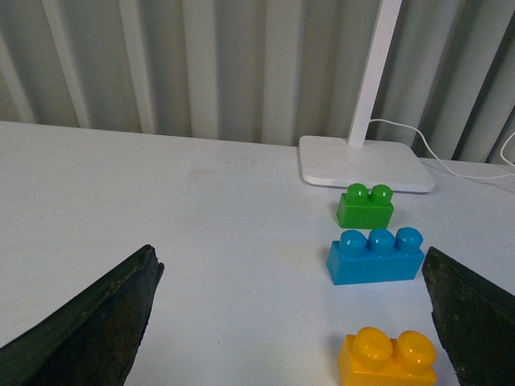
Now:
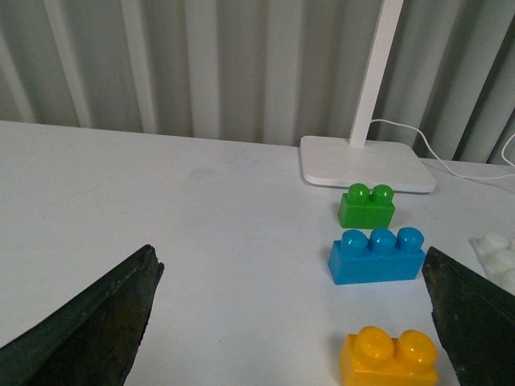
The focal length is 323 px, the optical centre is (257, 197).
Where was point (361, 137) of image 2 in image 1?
[360, 136]
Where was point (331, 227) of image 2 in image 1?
[330, 227]
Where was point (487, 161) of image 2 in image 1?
[486, 160]
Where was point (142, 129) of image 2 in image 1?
[141, 130]
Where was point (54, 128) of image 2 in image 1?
[52, 128]
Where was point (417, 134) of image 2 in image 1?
[416, 134]
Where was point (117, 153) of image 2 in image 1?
[116, 153]
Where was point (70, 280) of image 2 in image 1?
[68, 281]
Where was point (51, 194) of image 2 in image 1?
[50, 194]
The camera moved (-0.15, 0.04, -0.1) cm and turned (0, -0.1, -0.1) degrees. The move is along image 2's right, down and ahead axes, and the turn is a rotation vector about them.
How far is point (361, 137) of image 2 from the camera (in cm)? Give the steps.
Match in image 1: (360, 136)
Lens distortion: small
With the camera's turn undone = (360, 136) rotated by (0, 0.1, 0.1) degrees = (361, 136)
Disparity in y = 136 - 137 = -1 px, too small to triangulate
Estimated depth ≈ 59.8 cm
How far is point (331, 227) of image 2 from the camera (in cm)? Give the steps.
Match in image 1: (330, 227)
Lens distortion: small
With the camera's turn undone = (330, 227) rotated by (0, 0.1, 0.1) degrees = (331, 227)
Disparity in x = 331 - 331 = 0 px, too small to triangulate
Estimated depth ≈ 43.4 cm
